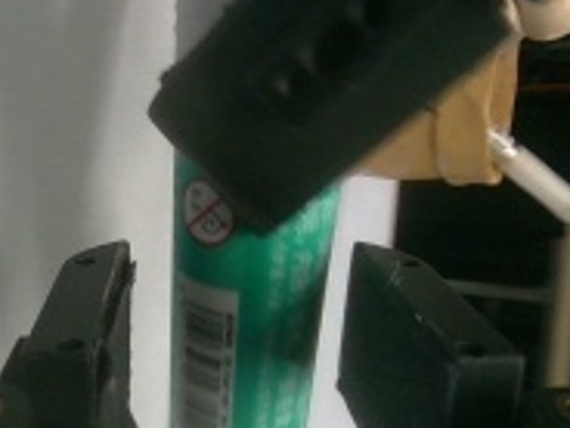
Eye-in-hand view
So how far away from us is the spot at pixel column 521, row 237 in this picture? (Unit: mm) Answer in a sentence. As far as I can tell, the spot at pixel column 521, row 237 is 1721 millimeters from the camera.
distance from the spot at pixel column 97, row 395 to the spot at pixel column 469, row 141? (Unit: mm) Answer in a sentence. The 3D distance between the spot at pixel column 97, row 395 and the spot at pixel column 469, row 141 comes to 213 millimeters.
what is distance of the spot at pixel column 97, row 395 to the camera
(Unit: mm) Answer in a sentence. The spot at pixel column 97, row 395 has a depth from the camera of 70 millimeters.
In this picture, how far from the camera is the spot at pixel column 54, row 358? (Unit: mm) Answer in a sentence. The distance from the camera to the spot at pixel column 54, row 358 is 68 millimeters.
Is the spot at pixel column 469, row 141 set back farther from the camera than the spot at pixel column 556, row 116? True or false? false
